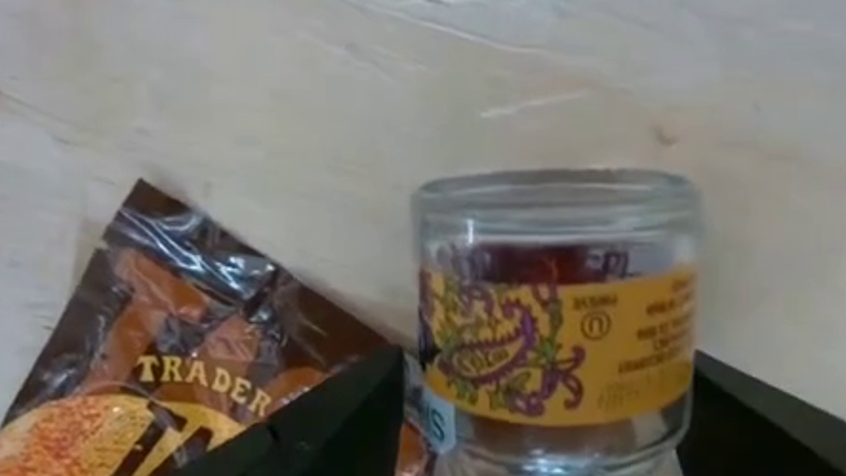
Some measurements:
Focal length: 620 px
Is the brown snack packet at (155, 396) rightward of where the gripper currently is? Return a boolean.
false
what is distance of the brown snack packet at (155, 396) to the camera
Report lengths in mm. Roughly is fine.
121
